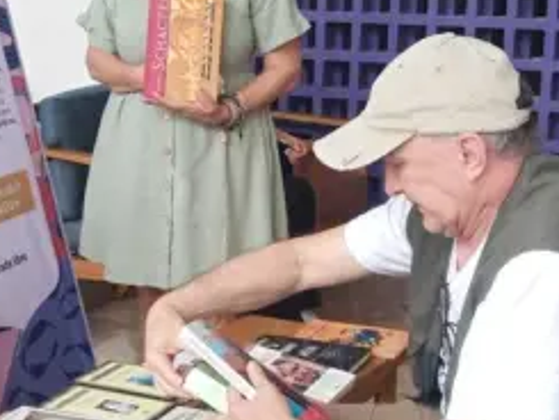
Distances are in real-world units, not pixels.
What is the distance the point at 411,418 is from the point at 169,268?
43.1 inches

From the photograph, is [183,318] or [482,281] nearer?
[482,281]

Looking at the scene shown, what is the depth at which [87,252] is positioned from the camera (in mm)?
3147

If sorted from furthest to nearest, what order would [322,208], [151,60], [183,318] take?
1. [322,208]
2. [151,60]
3. [183,318]

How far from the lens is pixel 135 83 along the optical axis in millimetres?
3002

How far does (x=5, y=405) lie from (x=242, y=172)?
87 cm

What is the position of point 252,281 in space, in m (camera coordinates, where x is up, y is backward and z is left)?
(-0.13, -2.24, 0.05)

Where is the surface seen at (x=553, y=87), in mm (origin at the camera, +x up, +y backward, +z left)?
(453, -4651, -1019)

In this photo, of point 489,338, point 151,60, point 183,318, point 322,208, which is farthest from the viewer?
point 322,208

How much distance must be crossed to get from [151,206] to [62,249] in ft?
1.60

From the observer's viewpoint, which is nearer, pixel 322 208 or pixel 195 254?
pixel 195 254

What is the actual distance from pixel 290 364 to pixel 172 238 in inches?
30.1

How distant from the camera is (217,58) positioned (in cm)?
290

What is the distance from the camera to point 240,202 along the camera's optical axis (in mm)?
3068

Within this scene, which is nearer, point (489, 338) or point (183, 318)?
point (489, 338)

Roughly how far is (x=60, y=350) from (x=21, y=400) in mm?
223

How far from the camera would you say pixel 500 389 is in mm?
1562

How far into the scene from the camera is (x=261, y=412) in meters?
1.74

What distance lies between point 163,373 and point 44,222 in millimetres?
1377

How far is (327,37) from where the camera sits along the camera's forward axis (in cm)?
492

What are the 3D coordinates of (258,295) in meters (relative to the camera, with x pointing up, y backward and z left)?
(-0.16, -2.25, 0.04)

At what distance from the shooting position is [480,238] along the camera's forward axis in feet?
5.94

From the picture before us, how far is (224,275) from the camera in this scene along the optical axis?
7.36 ft
